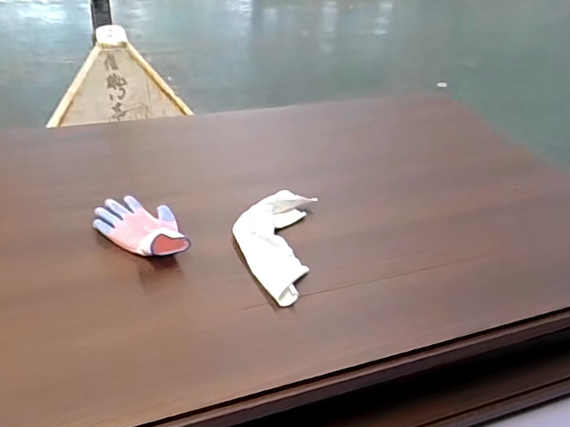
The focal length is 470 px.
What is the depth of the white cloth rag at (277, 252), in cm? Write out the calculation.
Edge pixels: (281, 190), (281, 306)
Physical size ≈ 19.1 cm
Size in the image = 306 − 190 = 116 px
Depth = focal length × physical size ÷ size in the image = 470 × 19.1 ÷ 116 = 77.4 cm
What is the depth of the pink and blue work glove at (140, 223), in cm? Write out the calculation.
Edge pixels: (95, 216), (190, 242)
Physical size ≈ 16.3 cm
Size in the image = √((190 − 95)² + (242 − 216)²) = 98 px
Depth = focal length × physical size ÷ size in the image = 470 × 16.3 ÷ 98 = 78.2 cm
